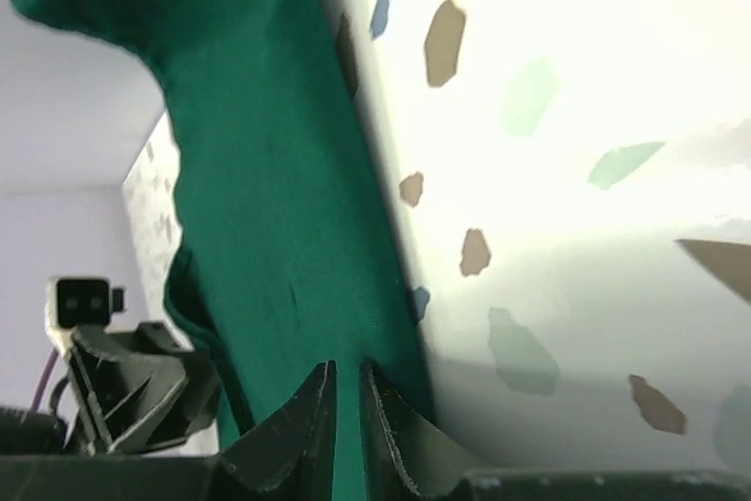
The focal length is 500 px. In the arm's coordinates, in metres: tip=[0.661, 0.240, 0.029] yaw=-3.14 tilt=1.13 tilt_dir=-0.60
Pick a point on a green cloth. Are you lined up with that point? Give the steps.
Green cloth: at (289, 261)
Spot straight below the gripper: (358, 372)
Offset right in the picture ~ -0.043 m
Offset up in the picture ~ 0.025 m
Picture right, in the arm's axes = (cos(yaw), sin(yaw)) = (cos(-3.14), sin(-3.14)) = (-1.000, -0.002)
Picture up, in the arm's axes = (-sin(yaw), cos(yaw)) = (0.002, -1.000)
Move = offset right * picture right + offset up * picture up = -0.043 * (-1.000, -0.002) + 0.025 * (0.002, -1.000) = (0.043, -0.025) m
Goal = tip + move = (0.661, 0.240) + (0.043, -0.025) = (0.704, 0.215) m
Length of the move = sqrt(0.043**2 + (-0.025)**2) = 0.050 m
Lined up (within 0.02 m)? 0.050 >= 0.02, so no
